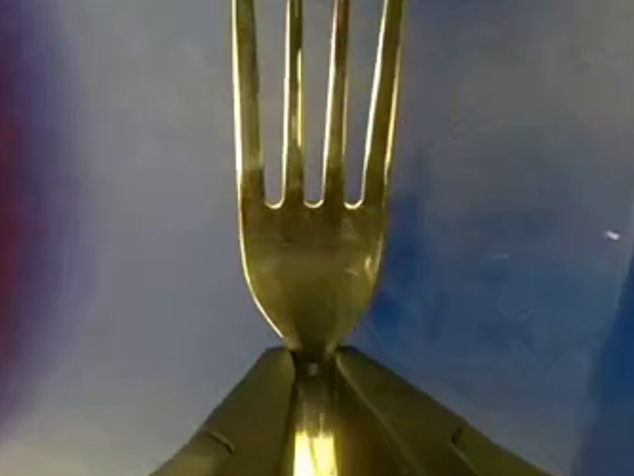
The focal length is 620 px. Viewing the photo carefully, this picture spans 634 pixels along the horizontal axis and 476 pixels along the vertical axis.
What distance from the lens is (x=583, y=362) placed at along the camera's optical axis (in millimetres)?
117

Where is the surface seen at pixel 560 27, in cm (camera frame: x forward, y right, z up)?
(11.7, 4.4, 3.8)

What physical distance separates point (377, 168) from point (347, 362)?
0.104 ft

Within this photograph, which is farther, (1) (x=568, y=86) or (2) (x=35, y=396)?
(2) (x=35, y=396)

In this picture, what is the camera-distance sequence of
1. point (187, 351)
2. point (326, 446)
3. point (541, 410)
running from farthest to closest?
1. point (187, 351)
2. point (541, 410)
3. point (326, 446)

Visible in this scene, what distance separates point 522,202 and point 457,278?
19 mm

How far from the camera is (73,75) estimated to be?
0.144 meters

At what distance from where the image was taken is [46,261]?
15.1cm

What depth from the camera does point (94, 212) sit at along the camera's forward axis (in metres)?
0.147

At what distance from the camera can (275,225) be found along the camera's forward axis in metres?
0.100

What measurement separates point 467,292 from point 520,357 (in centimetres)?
1.6

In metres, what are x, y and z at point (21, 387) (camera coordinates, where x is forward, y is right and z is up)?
(0.156, -0.079, -0.040)

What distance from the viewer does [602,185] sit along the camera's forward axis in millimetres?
116

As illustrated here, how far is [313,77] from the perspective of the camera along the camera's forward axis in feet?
0.386

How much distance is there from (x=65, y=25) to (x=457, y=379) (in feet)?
0.392

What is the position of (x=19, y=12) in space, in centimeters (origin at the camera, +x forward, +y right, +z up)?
(14.4, -7.1, 5.4)

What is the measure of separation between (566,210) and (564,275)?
0.012m

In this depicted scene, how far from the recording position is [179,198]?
0.462 ft

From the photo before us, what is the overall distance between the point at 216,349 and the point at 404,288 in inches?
1.83

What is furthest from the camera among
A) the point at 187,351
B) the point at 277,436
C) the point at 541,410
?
the point at 187,351

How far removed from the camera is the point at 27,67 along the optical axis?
145mm

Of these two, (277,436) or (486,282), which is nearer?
(277,436)
